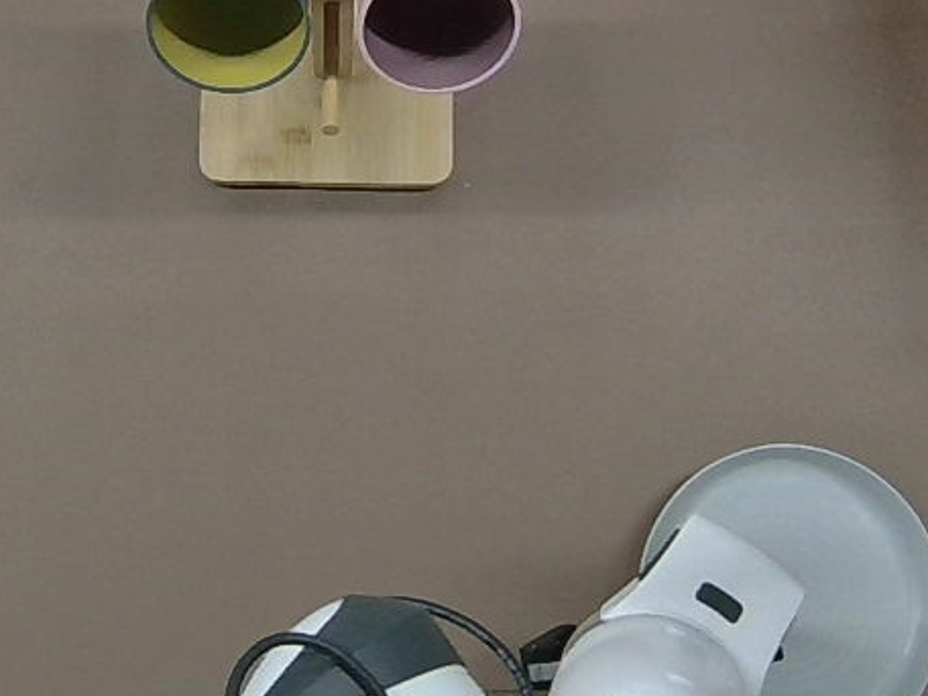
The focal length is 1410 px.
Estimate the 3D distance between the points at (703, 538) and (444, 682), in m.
0.15
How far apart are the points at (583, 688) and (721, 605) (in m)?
0.14
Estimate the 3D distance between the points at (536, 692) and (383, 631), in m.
0.21
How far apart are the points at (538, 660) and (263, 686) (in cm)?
23.3
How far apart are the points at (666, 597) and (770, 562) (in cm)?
5.1
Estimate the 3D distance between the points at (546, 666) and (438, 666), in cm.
19.3
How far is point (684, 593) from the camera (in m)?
0.64
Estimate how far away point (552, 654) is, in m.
0.80
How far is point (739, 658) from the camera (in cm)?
63.2
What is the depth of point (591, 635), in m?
0.62
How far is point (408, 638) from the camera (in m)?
0.57
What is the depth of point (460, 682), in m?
0.58
